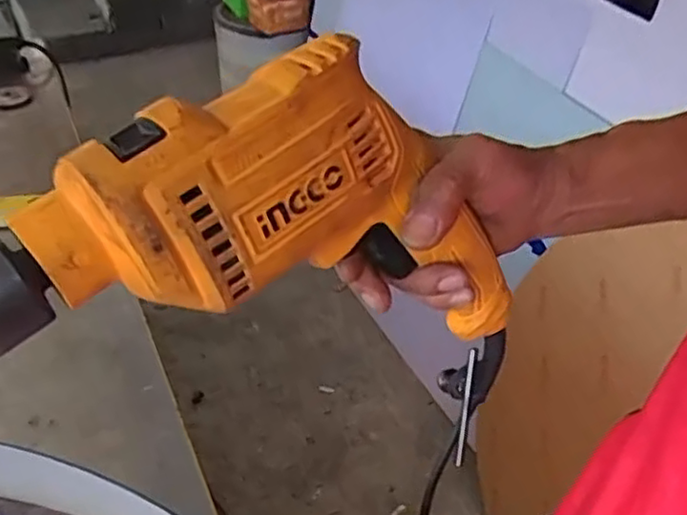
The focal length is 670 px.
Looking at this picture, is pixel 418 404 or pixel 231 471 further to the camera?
pixel 418 404

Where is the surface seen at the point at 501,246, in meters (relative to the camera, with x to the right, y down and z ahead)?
(0.091, -0.004, 0.399)

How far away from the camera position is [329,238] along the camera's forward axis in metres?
0.32

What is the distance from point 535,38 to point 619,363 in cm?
71.2

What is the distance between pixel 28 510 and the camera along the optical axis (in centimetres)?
50.8

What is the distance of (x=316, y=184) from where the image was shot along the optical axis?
295 millimetres

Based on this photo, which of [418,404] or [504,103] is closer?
[504,103]

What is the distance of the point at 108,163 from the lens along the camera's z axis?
25.4 cm

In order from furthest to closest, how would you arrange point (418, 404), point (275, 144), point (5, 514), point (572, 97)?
point (418, 404) > point (572, 97) > point (5, 514) > point (275, 144)

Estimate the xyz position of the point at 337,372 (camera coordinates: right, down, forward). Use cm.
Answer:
(-1.9, 31.1, 175.2)

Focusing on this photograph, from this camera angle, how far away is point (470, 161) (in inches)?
13.58

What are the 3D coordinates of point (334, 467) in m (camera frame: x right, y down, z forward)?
(-0.023, 0.500, 1.525)

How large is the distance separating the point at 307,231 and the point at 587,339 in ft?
2.91

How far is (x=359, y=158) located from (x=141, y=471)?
50.0 cm

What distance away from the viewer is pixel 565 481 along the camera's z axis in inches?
42.06

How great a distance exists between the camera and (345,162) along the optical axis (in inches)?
11.94

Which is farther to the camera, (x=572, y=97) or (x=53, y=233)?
(x=572, y=97)

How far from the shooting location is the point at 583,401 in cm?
108.7

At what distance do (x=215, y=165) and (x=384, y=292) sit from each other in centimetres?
12.2

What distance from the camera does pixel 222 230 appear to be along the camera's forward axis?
0.27 meters

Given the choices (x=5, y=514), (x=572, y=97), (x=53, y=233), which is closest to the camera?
(x=53, y=233)

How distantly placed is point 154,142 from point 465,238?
0.18 metres

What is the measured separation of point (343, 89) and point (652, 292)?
90.6cm
